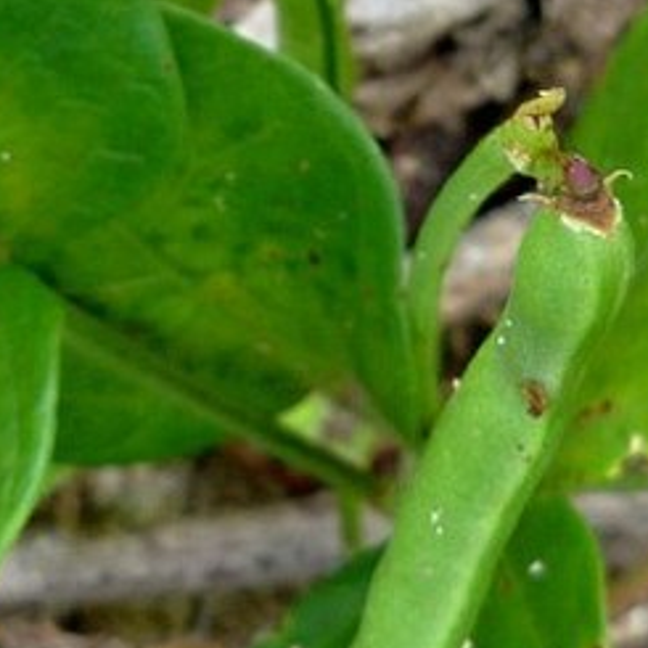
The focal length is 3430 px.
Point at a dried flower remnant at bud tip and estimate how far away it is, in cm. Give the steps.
Position in the image: (559, 167)
Opposite edges: (517, 109), (609, 234)
Span in the image = sqrt((609 - 517)^2 + (234 - 109)^2) = 155 px
Real span: about 1.1 cm
Depth = focal length * real span / span in the image = 3430 * 1.1 / 155 = 24.3 cm
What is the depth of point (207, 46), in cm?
29.1
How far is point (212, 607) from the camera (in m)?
0.382
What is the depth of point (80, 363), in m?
0.314
